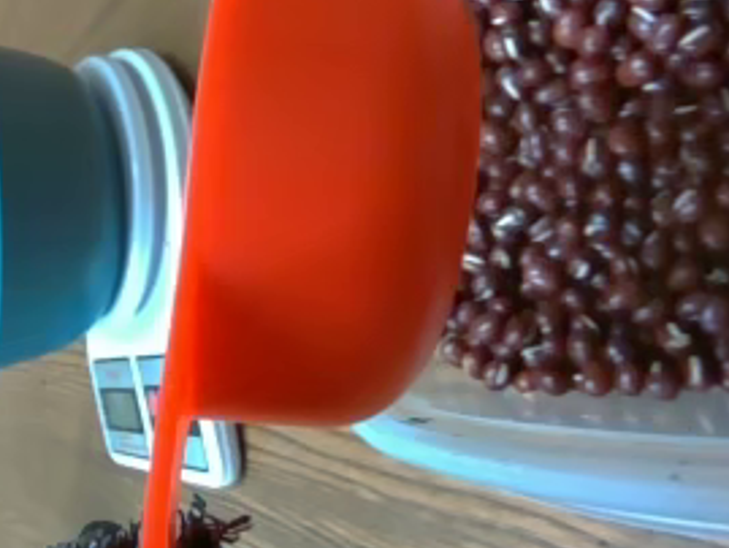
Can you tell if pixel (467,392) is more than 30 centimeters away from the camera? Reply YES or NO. NO
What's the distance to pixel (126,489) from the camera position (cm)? 52.8 centimeters
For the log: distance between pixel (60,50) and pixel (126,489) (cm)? 31.6 centimeters
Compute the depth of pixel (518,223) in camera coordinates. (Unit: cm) 19.3 centimeters
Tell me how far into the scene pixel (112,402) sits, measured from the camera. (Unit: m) 0.483 meters
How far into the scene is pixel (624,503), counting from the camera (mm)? 137 millimeters
